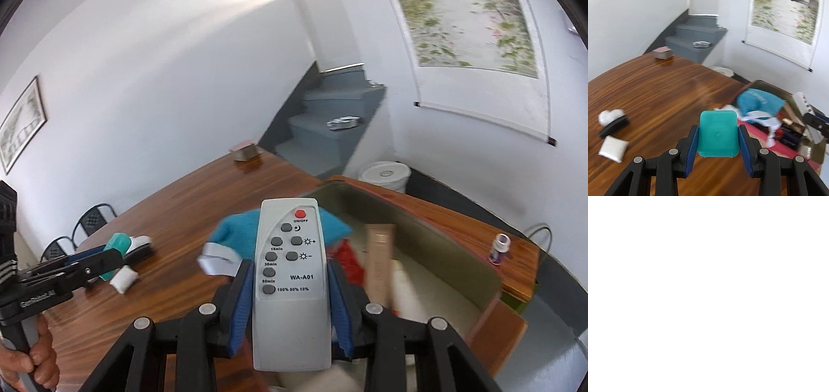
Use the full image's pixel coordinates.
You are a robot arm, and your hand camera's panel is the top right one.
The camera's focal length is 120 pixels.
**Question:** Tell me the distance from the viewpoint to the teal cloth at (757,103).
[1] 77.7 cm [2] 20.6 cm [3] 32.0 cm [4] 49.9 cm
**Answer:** [2] 20.6 cm

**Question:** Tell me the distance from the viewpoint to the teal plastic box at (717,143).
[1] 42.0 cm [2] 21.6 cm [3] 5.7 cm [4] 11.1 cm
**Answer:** [4] 11.1 cm

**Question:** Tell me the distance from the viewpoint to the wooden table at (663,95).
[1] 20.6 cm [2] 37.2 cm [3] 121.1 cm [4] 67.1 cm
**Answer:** [2] 37.2 cm

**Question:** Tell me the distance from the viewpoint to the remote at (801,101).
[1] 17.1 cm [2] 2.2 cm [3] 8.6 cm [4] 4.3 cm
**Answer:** [1] 17.1 cm

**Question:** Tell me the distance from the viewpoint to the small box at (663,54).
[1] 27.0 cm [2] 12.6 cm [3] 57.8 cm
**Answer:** [3] 57.8 cm

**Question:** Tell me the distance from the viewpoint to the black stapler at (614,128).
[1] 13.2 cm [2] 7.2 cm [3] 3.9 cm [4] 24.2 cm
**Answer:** [4] 24.2 cm

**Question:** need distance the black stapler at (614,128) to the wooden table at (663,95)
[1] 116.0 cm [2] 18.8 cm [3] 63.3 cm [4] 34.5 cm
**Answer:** [2] 18.8 cm

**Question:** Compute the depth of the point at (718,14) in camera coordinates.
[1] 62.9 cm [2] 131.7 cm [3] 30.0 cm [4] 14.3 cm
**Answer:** [2] 131.7 cm

